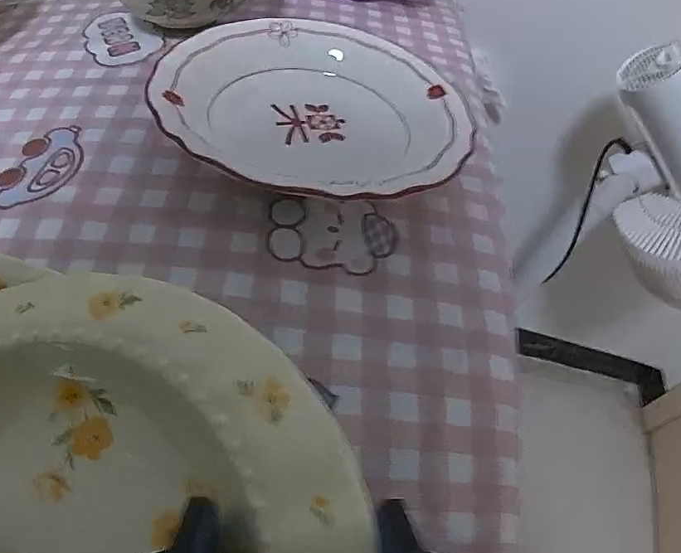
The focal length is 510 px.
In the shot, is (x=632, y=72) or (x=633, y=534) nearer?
(x=632, y=72)

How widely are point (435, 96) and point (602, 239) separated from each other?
25.11 inches

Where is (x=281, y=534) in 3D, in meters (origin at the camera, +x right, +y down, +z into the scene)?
(-0.013, 0.056, 0.102)

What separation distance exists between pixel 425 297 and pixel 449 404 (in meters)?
0.053

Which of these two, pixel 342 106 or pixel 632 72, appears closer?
pixel 342 106

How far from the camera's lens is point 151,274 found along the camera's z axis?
0.215 m

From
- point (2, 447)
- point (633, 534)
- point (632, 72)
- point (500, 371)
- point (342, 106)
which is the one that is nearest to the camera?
point (2, 447)

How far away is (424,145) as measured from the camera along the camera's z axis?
0.905 ft

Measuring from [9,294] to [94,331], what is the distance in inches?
1.60

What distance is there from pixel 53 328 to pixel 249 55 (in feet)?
0.759

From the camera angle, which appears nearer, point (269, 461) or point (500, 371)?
point (269, 461)

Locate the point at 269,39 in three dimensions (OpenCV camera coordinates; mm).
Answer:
(-42, -158, 308)

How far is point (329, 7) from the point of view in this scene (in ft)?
1.339

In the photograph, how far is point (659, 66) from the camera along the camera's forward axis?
1.290 ft

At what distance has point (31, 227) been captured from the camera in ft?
0.719

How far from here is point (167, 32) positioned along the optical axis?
346mm

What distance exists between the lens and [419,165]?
0.259m

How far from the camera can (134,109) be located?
0.282 metres

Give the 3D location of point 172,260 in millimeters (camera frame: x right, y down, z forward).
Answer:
(-75, -9, 221)

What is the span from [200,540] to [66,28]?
1.338 ft

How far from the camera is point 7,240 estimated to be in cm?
21.3

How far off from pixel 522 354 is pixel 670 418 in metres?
0.416

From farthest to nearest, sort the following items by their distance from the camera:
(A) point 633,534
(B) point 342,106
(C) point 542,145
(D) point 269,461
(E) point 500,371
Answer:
(A) point 633,534 → (C) point 542,145 → (B) point 342,106 → (E) point 500,371 → (D) point 269,461
